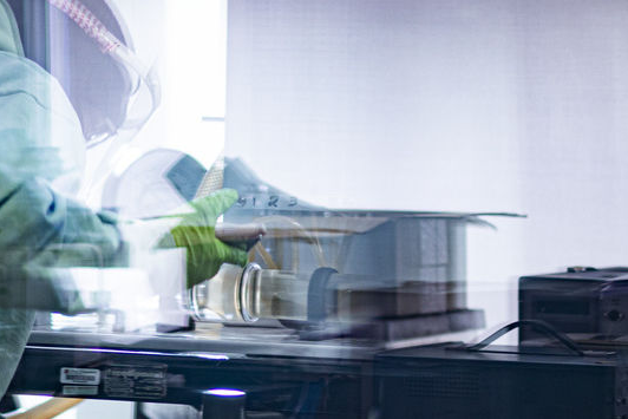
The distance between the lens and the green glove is 1.66 m.
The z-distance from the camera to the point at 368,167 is 1.62 m.
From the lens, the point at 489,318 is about 1.58 m away.
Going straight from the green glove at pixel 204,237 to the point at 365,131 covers 0.25 m.
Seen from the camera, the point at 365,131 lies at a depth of 1.61 m.
